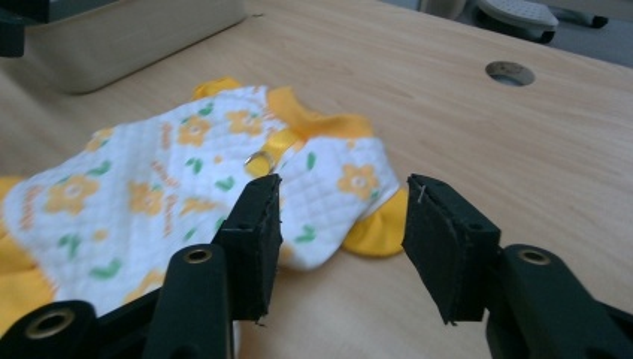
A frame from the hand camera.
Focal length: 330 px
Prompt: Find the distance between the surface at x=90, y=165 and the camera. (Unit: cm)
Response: 21.9

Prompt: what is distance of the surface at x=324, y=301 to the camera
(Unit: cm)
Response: 19.2

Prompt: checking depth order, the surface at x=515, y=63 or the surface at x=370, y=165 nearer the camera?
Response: surface at x=370, y=165

